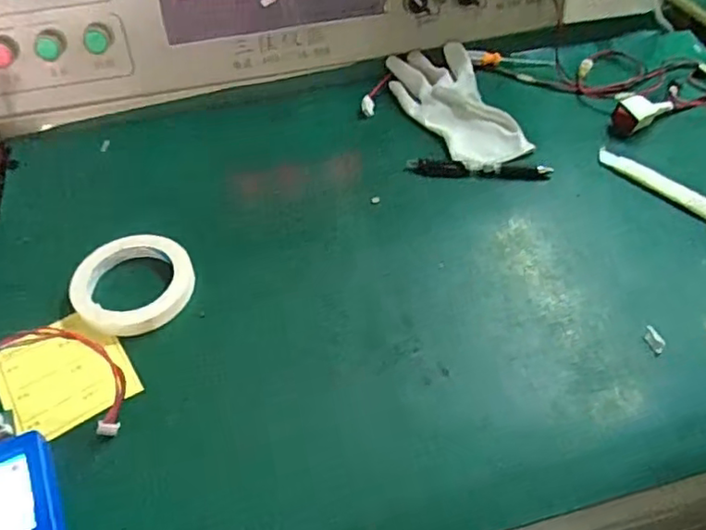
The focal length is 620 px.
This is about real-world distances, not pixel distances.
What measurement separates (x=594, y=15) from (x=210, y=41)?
484mm

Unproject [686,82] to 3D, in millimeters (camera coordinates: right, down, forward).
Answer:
(396, -217, 739)

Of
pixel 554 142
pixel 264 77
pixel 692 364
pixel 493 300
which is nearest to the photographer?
pixel 692 364

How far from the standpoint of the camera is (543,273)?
567 mm

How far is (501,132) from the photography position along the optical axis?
2.246 feet

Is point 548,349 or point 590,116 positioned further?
point 590,116

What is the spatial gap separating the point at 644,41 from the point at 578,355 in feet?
1.723

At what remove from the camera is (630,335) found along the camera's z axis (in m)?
0.515

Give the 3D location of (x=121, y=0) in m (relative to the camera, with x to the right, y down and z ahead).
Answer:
(-0.249, -0.284, 0.669)

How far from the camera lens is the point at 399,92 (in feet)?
2.430

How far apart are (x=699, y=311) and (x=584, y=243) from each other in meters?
0.115

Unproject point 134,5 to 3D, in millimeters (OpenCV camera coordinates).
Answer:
(-236, -280, 672)

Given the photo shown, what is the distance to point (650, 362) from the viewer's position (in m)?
0.494

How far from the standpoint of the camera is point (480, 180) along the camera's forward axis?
0.657 m

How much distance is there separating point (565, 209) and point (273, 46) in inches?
15.14

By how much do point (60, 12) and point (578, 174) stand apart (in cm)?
57.2

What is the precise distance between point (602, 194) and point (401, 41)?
0.301 meters

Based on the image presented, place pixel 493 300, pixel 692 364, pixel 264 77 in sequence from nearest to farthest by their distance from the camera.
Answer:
pixel 692 364 < pixel 493 300 < pixel 264 77

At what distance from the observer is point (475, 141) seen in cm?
69.5

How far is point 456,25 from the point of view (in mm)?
759

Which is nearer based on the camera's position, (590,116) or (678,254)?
(678,254)

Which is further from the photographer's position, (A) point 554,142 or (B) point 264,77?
(B) point 264,77

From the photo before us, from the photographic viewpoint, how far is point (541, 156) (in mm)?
677
